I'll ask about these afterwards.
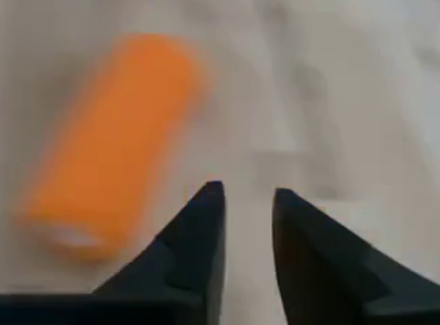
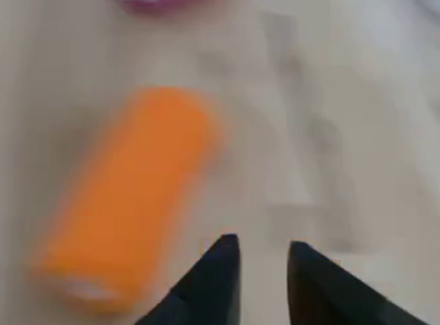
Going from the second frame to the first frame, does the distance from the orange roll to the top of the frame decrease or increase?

Decrease

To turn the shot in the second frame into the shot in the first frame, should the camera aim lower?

Yes

